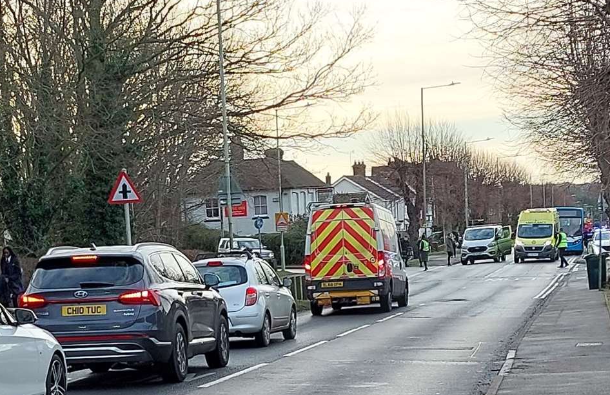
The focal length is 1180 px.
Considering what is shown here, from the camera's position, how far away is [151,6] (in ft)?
107

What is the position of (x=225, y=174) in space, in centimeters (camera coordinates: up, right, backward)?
(63, -218, -3247)

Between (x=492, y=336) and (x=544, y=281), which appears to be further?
(x=544, y=281)

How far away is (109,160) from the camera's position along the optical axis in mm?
32497

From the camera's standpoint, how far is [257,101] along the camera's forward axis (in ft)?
110

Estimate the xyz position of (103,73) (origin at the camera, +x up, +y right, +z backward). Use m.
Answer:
(3.21, -5.23, -31.02)

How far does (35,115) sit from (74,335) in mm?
16830

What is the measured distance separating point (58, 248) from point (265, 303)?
22.8 ft

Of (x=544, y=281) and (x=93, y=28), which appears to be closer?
(x=93, y=28)

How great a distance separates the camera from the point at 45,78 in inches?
1208

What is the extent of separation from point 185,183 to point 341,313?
33.2 feet

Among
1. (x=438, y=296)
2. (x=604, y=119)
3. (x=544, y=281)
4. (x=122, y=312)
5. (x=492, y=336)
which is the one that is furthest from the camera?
(x=544, y=281)

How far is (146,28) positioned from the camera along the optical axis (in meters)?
32.2

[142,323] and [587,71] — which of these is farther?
[587,71]

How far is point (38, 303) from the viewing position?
1504 centimetres

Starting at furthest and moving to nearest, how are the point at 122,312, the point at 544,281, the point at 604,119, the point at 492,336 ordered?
the point at 544,281 > the point at 604,119 > the point at 492,336 > the point at 122,312

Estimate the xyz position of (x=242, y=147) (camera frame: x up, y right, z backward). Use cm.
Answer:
(144, -181, -3410)

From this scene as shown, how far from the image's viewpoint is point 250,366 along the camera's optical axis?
18.1 m

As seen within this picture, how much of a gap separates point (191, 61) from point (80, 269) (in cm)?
1931

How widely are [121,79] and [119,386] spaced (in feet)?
55.1

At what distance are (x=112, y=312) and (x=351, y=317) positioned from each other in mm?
15869

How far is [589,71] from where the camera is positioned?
2361cm

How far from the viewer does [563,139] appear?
33849 mm
